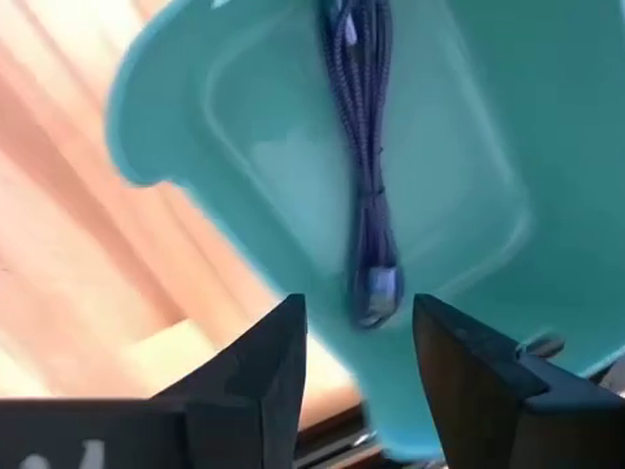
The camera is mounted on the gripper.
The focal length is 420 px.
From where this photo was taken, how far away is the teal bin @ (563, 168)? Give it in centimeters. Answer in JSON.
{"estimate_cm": 19.4}

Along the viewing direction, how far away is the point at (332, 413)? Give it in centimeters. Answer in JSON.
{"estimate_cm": 28.6}

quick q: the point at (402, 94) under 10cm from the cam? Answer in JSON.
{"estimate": false}

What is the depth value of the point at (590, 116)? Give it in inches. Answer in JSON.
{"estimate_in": 6.2}

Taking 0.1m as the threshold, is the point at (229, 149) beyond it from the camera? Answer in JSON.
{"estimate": true}

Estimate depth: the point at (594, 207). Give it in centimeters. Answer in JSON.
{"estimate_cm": 19.1}

